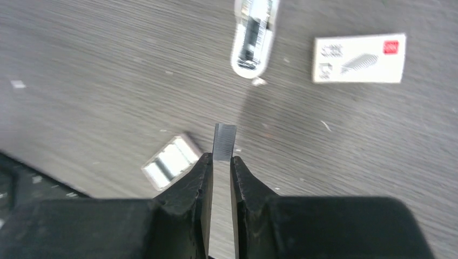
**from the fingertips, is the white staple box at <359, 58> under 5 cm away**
No.

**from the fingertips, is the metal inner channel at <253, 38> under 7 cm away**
No.

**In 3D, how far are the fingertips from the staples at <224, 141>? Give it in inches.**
About 0.6 in.

